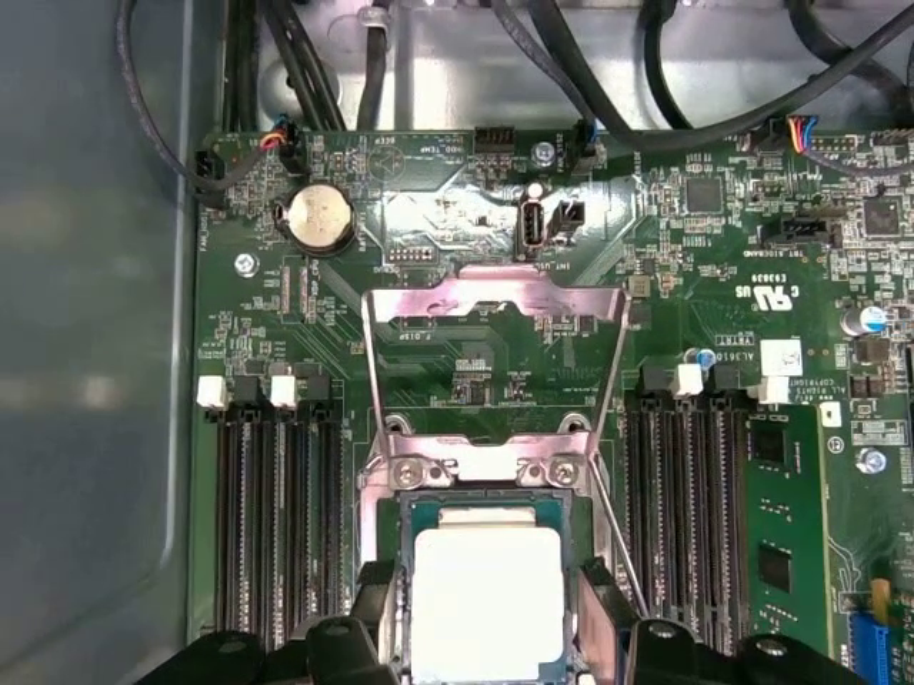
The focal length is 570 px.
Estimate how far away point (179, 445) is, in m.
0.169
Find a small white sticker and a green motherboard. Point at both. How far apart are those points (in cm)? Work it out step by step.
Small white sticker: at (781, 356), depth ≈ 17.8 cm
Green motherboard: at (763, 513), depth ≈ 16.1 cm
Gap in the image plane ≈ 4.7 cm
Depth gap = 17.8 - 16.1 = 1.7 cm
Distance = √(gap in the image plane² + depth gap²) = √(4.7² + 1.7²) = 5.0 cm
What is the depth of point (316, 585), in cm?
16.9
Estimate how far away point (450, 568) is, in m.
0.162
